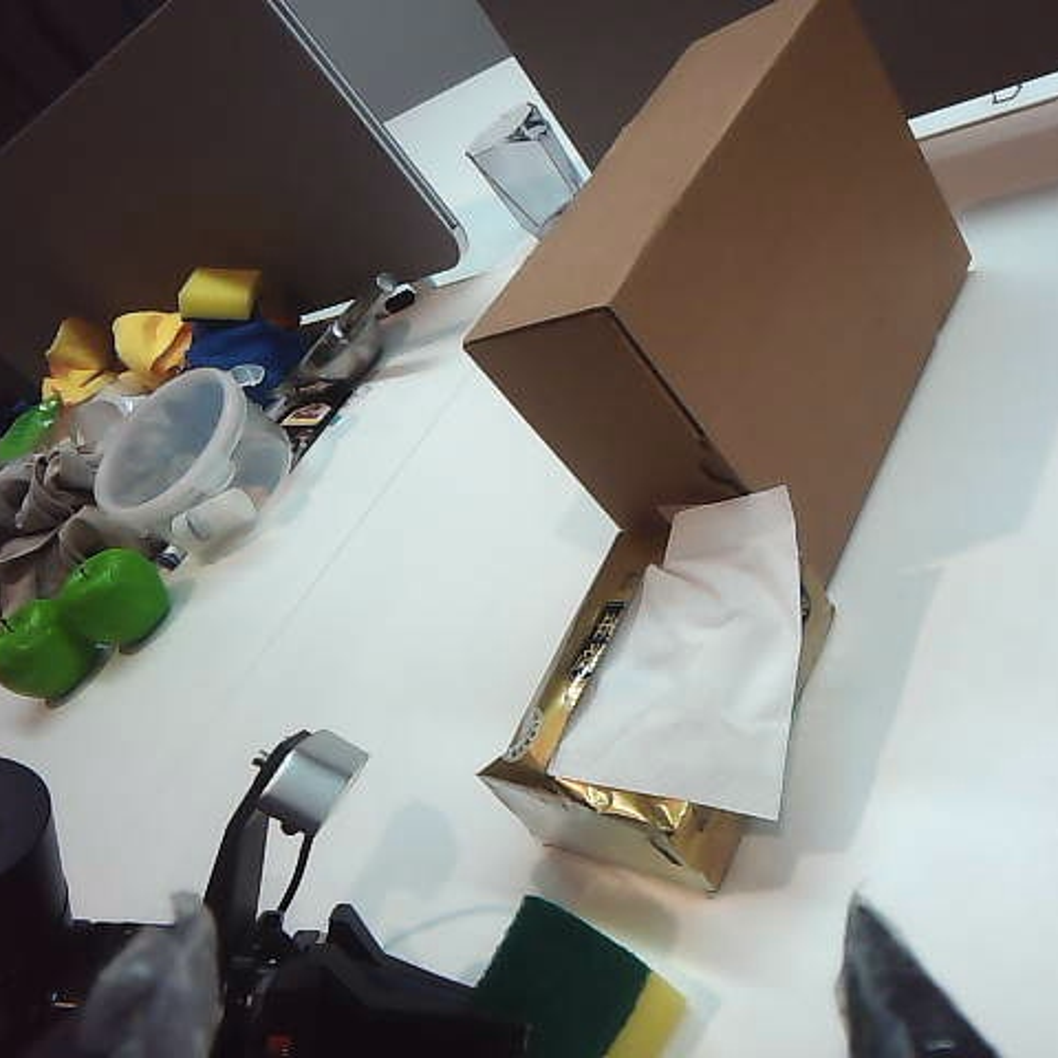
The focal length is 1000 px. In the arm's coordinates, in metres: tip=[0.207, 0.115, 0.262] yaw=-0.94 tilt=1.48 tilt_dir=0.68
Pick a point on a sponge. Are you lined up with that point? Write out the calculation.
Sponge: at (563, 979)
Spot straight below the gripper: below the picture
Gap right in the picture ≈ -0.143 m
Gap up in the picture ≈ 0.131 m
Picture right, in the arm's axes = (cos(yaw), sin(yaw)) = (cos(-0.94), sin(-0.94)) = (0.590, -0.808)
Picture up, in the arm's axes = (-sin(yaw), cos(yaw)) = (0.808, 0.590)
Move = gap right × picture right + gap up × picture up = -0.143 × (0.590, -0.808) + 0.131 × (0.808, 0.590) = (0.021, 0.193) m
Target = tip + move = (0.207, 0.115) + (0.021, 0.193) = (0.228, 0.308) m
Distance to move = √(0.021² + 0.193²) = 0.194 m
Lined up (within 0.02 m)? 0.194 ≥ 0.02, so no
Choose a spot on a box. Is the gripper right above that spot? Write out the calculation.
Box: at (719, 325)
Spot straight below the gripper: below the picture
Gap right in the picture ≈ -0.011 m
Gap up in the picture ≈ 0.310 m
Picture right, in the arm's axes = (cos(yaw), sin(yaw)) = (cos(-0.94), sin(-0.94)) = (0.590, -0.808)
Picture up, in the arm's axes = (-sin(yaw), cos(yaw)) = (0.808, 0.590)
Move = gap right × picture right + gap up × picture up = -0.011 × (0.590, -0.808) + 0.310 × (0.808, 0.590) = (0.244, 0.192) m
Target = tip + move = (0.207, 0.115) + (0.244, 0.192) = (0.451, 0.307) m
Distance to move = √(0.244² + 0.192²) = 0.310 m
Lined up (within 0.02 m)? 0.310 ≥ 0.02, so no
